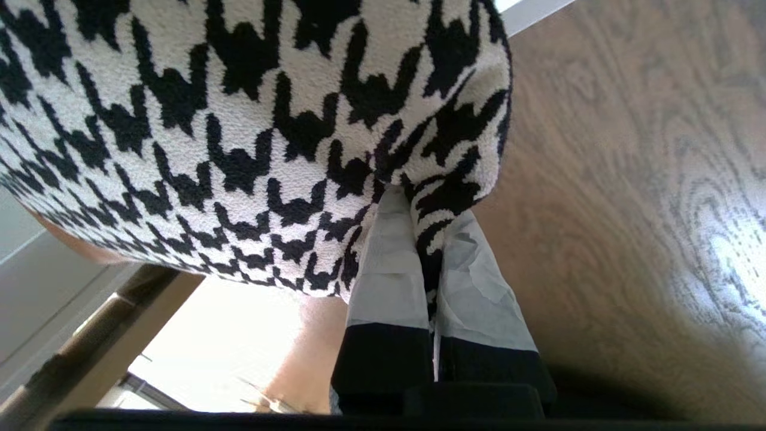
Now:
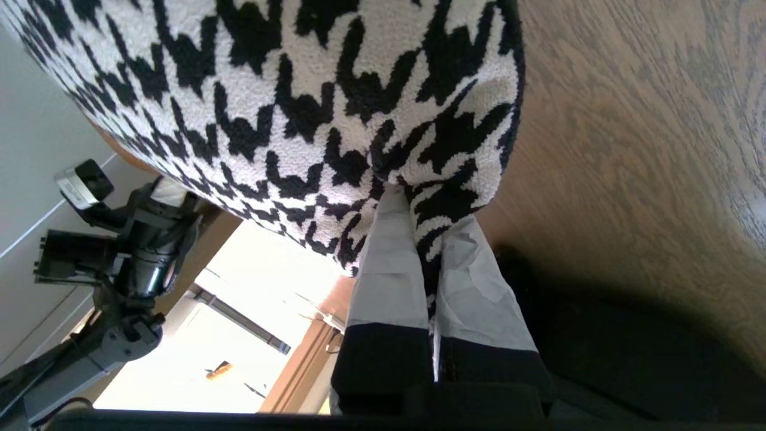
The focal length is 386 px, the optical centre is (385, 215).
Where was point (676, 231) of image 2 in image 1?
[628, 317]
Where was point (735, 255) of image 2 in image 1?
[684, 340]
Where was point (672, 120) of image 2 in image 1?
[617, 217]
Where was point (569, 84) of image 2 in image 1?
[519, 181]
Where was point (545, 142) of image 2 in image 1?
[498, 233]
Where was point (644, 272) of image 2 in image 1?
[602, 355]
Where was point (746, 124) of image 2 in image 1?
[682, 223]
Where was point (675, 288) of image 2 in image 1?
[632, 371]
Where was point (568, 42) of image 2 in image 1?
[516, 145]
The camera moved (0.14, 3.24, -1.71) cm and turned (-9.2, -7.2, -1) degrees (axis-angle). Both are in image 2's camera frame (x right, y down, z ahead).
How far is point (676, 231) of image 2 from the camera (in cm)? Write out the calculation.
Match in image 1: (628, 317)
Lens distortion: small
With the camera's turn undone = (628, 317) rotated by (9.2, 7.2, 1) degrees = (691, 264)
Parallax in y = 264 - 231 = 33 px
Pixels from centre = 264 - 215 = 49 px
Depth = (focal length * move down - pixels from centre * move ahead) / parallax = (386 * 3.24 - 49 * (-1.71)) / 33 = (1250.64 - (-83.79)) / 33 = 1334.43 / 33 = 40.4 cm
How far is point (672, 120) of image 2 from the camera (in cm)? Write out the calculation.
Match in image 1: (617, 217)
Lens distortion: small
With the camera's turn undone = (617, 217) rotated by (9.2, 7.2, 1) degrees = (693, 157)
Parallax in y = 157 - 120 = 37 px
Pixels from centre = 157 - 215 = -58 px
Depth = (focal length * move down - pixels from centre * move ahead) / parallax = (386 * 3.24 - (-58) * (-1.71)) / 37 = (1250.64 - 99.18) / 37 = 1151.46 / 37 = 31.1 cm
